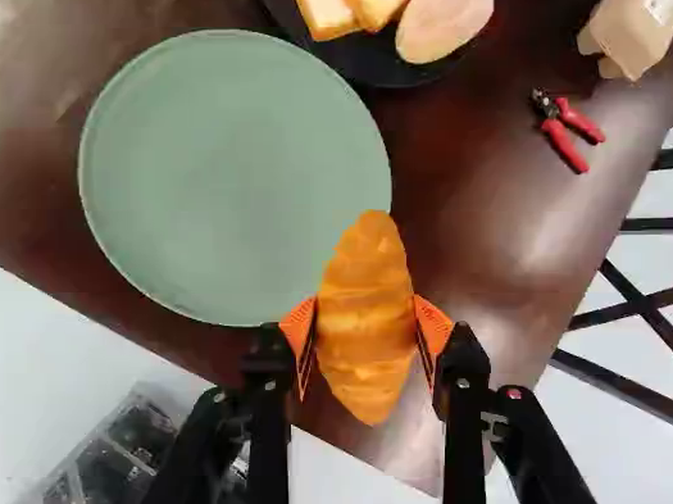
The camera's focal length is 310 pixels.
<question>How far is the green plate @ (224, 173) from where the picture was taken?</question>
<answer>28.7cm</answer>
<question>I'm wondering how far the croissant @ (365, 327) is from point (72, 33).</question>
<answer>33.4cm</answer>
<question>Estimate depth: the croissant @ (365, 327).</question>
<answer>16.2cm</answer>
<question>What depth does the camera see point (72, 33) at?</question>
<answer>26.7cm</answer>
